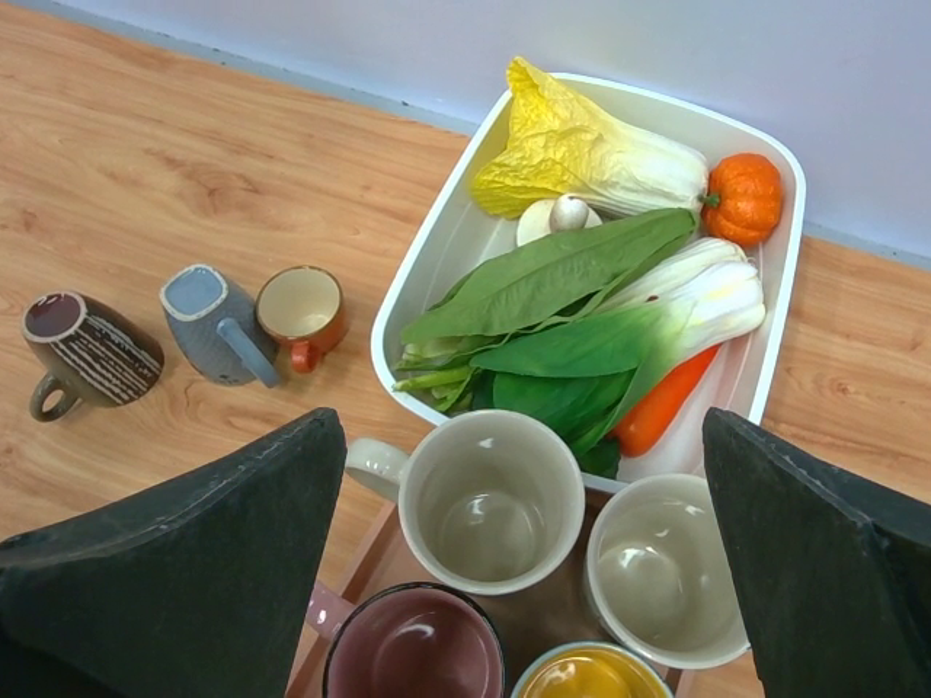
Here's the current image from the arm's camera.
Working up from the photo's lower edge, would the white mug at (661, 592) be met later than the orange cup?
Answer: No
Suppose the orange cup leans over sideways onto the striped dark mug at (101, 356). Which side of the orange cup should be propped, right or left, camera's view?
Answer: Left
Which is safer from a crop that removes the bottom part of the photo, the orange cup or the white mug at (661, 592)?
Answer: The orange cup
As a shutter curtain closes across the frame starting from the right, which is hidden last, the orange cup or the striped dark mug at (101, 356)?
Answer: The striped dark mug
